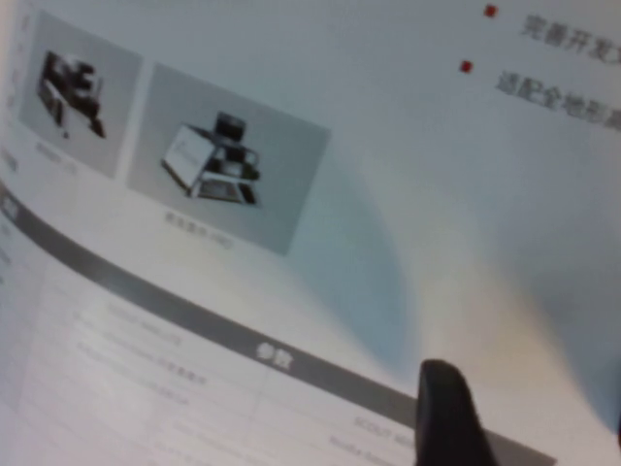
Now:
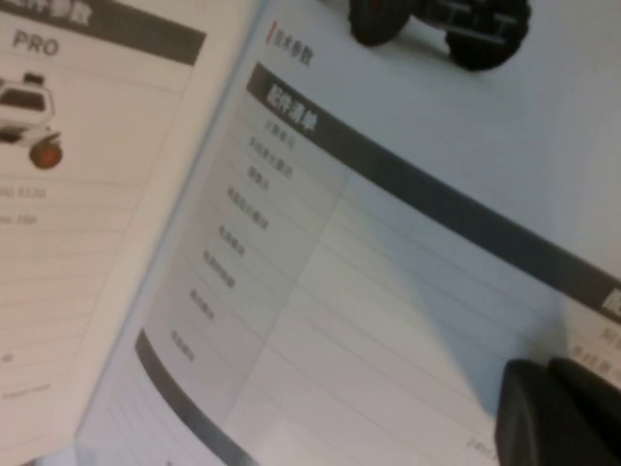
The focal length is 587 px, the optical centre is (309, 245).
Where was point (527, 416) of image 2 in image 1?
on the gripper
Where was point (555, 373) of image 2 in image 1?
on the gripper
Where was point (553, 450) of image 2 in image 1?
on the gripper
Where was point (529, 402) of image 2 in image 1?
on the gripper
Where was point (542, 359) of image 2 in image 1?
on the gripper
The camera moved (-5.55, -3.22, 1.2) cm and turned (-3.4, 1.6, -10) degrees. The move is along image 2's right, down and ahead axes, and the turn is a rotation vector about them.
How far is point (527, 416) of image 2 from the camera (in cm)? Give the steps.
Match in image 1: it moves with the camera, so can't triangulate
Depth ≈ 9.4 cm
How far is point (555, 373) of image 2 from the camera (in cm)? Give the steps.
Match in image 1: it moves with the camera, so can't triangulate
Depth ≈ 10.8 cm
